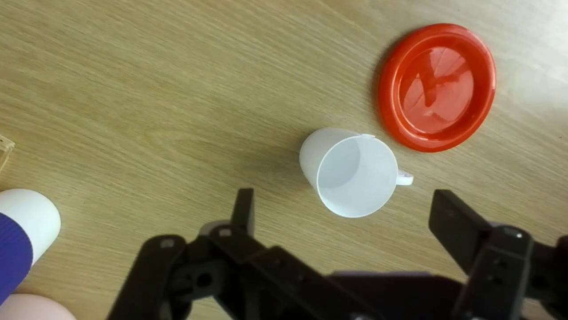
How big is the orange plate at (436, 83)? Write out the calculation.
Actual size ~ 13.3 cm
Edge pixels: (391, 133), (482, 42)
Size in pixels = sqrt((482 - 391)**2 + (133 - 42)**2) = 129 px
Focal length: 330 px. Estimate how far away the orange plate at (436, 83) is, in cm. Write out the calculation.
Depth = focal length * actual size / size in pixels = 330 * 13.3 / 129 = 34.0 cm
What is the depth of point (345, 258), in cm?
38.7
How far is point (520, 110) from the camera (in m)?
0.38
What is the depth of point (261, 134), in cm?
33.5
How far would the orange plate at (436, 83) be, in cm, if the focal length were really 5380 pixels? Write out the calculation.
Depth = focal length * actual size / size in pixels = 5380 * 13.3 / 129 = 554.7 cm
